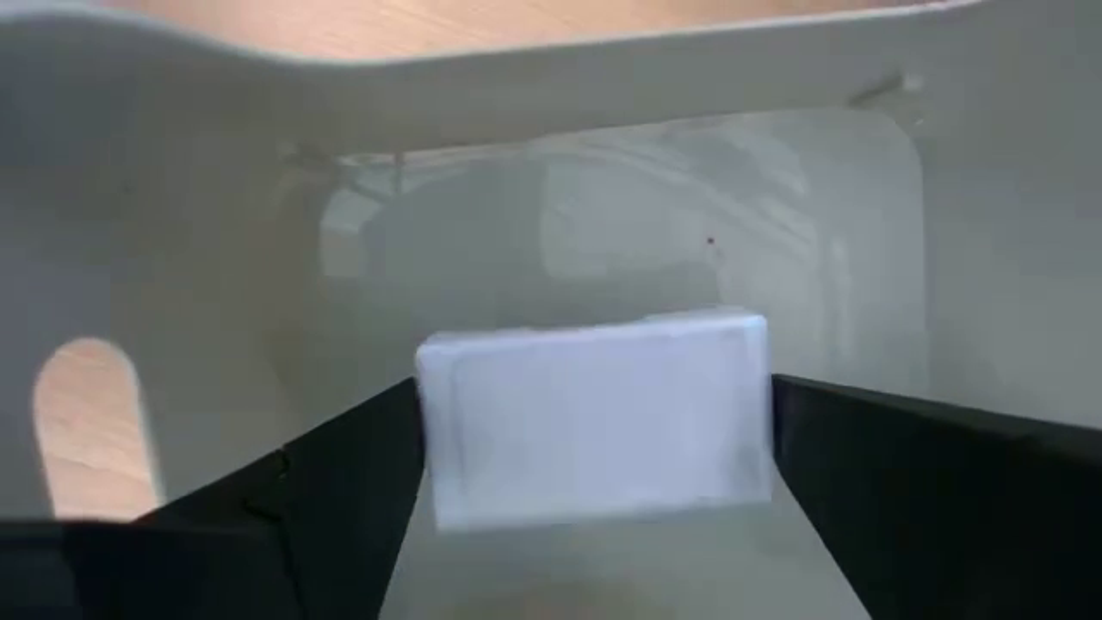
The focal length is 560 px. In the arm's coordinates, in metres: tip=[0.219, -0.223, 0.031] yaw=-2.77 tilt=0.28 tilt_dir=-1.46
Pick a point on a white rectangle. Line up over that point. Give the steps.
White rectangle: pixel (594, 419)
Going straight down, the gripper lands at: (602, 403)
Offset right in the picture ≈ -0.002 m
Offset up in the picture ≈ 0.000 m
Picture right, in the arm's axes = (cos(yaw), sin(yaw)) = (cos(-2.77), sin(-2.77)) = (-0.932, -0.363)
Picture up, in the arm's axes = (-sin(yaw), cos(yaw)) = (0.363, -0.932)
Move = offset right × picture right + offset up × picture up = -0.002 × (-0.932, -0.363) + 0.000 × (0.363, -0.932) = (0.002, 0.001) m
Goal = tip + move = (0.219, -0.223) + (0.002, 0.001) = (0.221, -0.222) m
Distance to move = √(0.002² + 0.001²) = 0.002 m
Lined up already (within 0.02 m)? 0.002 < 0.02, so yes
